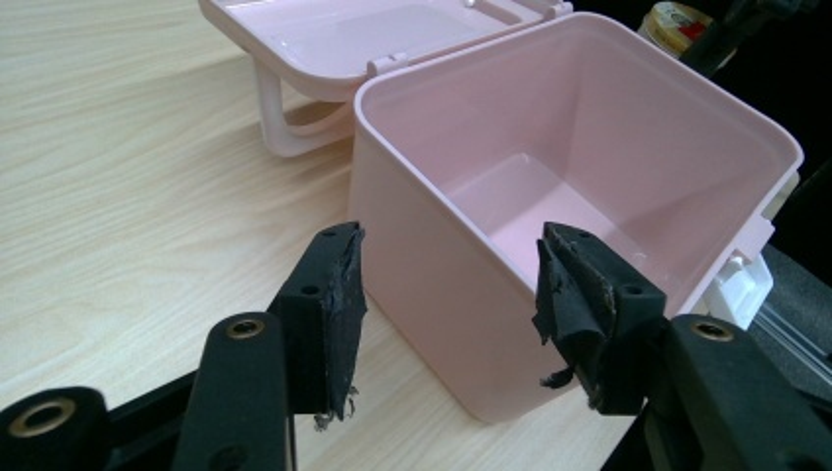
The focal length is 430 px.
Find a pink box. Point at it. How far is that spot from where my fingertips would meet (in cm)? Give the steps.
Where the fingertips would meet: at (452, 263), depth: about 11.4 cm
Pink box: at (552, 124), depth: about 34.8 cm
Forward = object depth - fingertip depth = 34.8 - 11.4 = 23.4 cm
Right of the fingertips: about 10.2 cm
Down from the fingertips: about -9.8 cm
Total distance = sqrt(forward^2 + right^2 + down^2) = sqrt(23.4^2 + 10.2^2 + (-9.8)^2) = 27.3 cm
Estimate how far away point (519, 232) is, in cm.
32.8
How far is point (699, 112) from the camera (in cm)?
27.1
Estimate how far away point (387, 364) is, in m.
0.250
